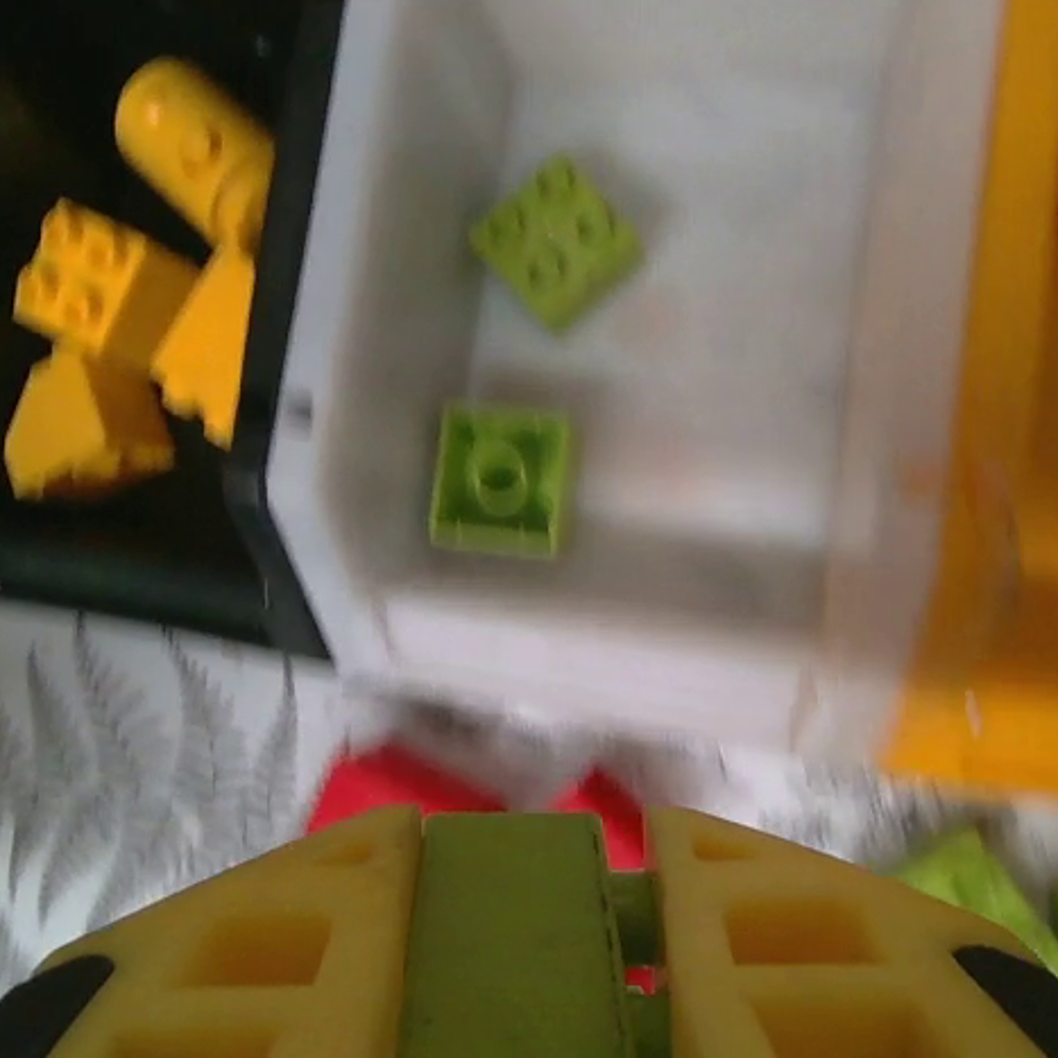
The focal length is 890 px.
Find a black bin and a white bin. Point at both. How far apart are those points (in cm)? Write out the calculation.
Black bin: pixel (1, 73), depth ≈ 22.7 cm
White bin: pixel (780, 123), depth ≈ 22.7 cm
Gap across the image ≈ 20.2 cm
Depth gap = 22.7 − 22.7 = 0.0 cm
Straight-line distance = √(gap across the image² + depth gap²) = √(20.2² + 0.0²) = 20.2 cm
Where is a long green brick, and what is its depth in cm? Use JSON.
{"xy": [515, 966], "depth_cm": 7.1}
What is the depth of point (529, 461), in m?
0.217
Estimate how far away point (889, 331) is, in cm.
15.2
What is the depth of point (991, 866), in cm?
18.8
